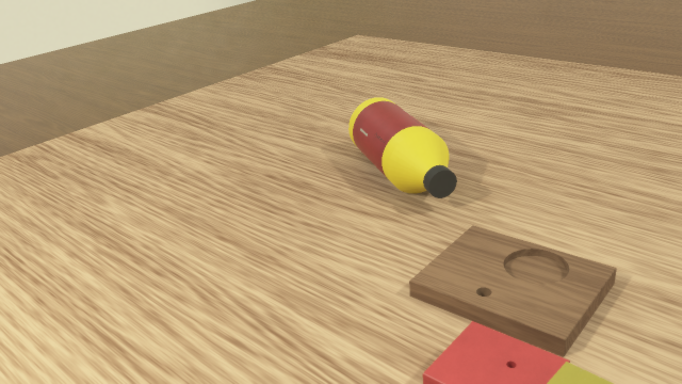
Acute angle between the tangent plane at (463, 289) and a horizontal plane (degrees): 0 deg
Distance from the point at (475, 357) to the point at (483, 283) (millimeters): 104 millimeters
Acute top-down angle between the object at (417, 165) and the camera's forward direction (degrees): 16 deg
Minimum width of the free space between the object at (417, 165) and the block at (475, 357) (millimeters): 196 millimeters
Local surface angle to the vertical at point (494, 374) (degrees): 90 deg
